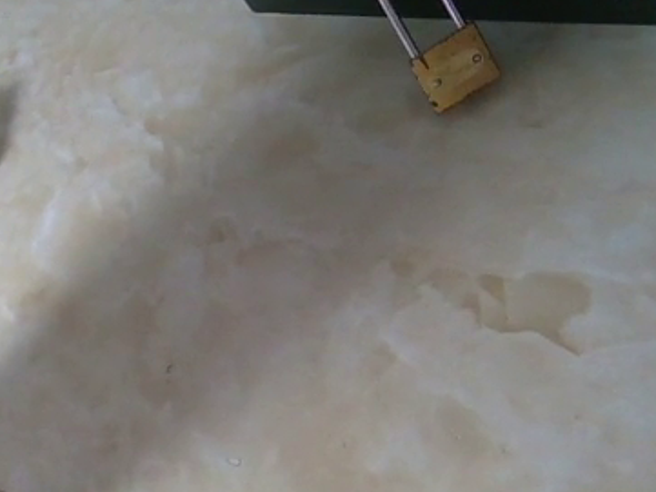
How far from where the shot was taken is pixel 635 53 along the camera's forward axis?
0.290 metres

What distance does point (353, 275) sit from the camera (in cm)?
29.7

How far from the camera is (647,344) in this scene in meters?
0.238

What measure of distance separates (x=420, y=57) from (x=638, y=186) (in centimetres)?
9.9

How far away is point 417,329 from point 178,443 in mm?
112

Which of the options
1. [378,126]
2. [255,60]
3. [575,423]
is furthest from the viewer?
[255,60]

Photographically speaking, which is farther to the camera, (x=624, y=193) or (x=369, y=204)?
(x=369, y=204)

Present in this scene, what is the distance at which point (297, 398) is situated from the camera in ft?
0.922

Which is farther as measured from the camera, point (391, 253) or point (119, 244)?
point (119, 244)

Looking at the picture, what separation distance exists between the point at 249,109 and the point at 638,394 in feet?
0.746

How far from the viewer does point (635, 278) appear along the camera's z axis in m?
0.250

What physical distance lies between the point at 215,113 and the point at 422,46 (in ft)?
0.366

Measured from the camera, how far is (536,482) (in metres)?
0.231

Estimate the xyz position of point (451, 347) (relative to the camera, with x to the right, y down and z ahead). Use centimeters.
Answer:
(4.5, 3.8, 26.4)

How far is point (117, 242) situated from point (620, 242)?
0.782 feet

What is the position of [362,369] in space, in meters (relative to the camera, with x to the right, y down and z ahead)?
(0.013, 0.048, 0.275)

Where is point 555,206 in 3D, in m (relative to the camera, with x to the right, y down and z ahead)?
(0.084, -0.014, 0.274)

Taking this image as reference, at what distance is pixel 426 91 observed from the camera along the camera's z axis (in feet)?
1.000

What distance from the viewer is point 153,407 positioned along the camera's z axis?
30.8 cm

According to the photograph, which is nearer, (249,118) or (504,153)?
(504,153)

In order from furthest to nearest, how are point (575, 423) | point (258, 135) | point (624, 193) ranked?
point (258, 135) > point (624, 193) > point (575, 423)

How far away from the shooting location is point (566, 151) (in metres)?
0.283

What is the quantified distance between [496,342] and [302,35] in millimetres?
199
